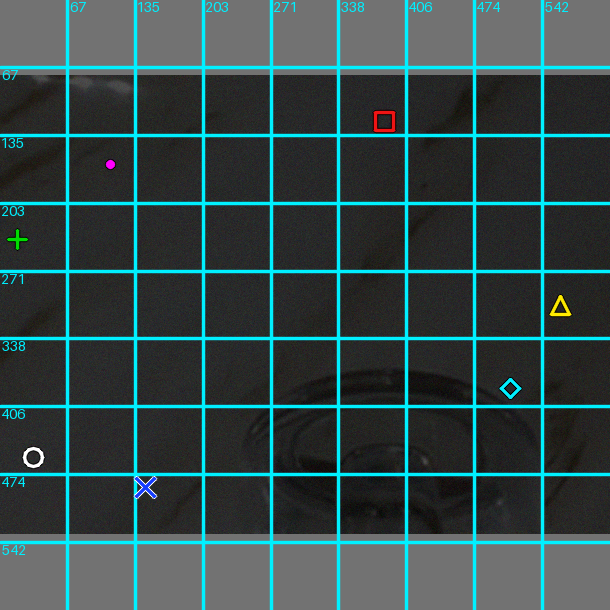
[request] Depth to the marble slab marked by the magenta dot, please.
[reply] 507 millimeters
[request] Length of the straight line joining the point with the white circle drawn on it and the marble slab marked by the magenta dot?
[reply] 131 millimeters
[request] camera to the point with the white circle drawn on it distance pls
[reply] 455 millimeters
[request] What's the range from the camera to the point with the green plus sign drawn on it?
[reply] 487 millimeters
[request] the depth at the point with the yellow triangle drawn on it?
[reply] 517 millimeters
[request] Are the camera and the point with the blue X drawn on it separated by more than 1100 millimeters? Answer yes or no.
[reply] no
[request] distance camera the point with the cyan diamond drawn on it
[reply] 499 millimeters
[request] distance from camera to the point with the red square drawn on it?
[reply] 537 millimeters
